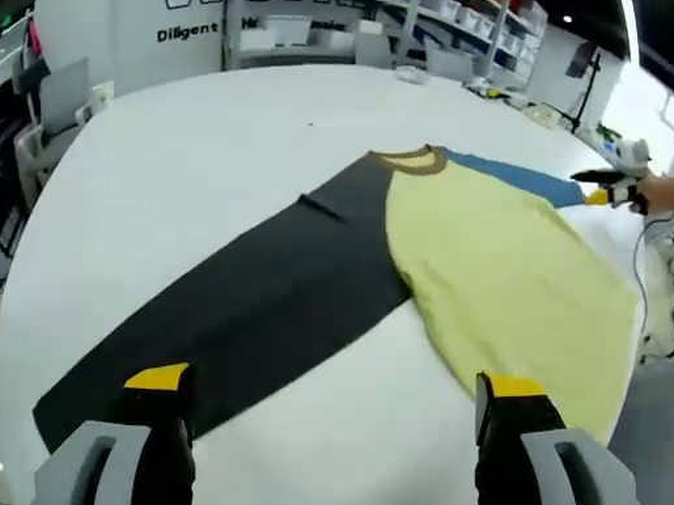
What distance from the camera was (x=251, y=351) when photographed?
171 mm

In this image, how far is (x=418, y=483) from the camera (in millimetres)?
120

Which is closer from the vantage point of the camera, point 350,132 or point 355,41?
point 350,132

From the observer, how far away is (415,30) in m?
2.445

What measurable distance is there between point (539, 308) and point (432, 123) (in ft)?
1.495

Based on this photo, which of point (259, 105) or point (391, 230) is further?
point (259, 105)

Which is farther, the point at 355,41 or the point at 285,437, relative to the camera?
the point at 355,41

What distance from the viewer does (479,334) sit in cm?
19.9

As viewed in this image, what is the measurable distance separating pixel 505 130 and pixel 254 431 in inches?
35.58

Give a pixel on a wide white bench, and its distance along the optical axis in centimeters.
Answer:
(216, 161), 32.3 centimeters

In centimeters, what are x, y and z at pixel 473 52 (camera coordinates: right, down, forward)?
(188.9, -277.8, 277.7)

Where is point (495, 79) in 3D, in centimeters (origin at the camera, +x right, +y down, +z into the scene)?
(217.7, -238.9, 281.3)

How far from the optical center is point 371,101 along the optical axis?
0.578m

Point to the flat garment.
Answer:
(504, 285)

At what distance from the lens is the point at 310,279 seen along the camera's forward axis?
0.218 meters

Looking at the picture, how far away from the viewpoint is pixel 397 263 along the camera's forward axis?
0.235 metres

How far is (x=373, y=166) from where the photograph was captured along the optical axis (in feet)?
1.141

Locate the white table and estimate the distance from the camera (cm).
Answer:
(177, 174), 29.8 cm

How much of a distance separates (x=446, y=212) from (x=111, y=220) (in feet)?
1.256

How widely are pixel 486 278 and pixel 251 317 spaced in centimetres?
21.3
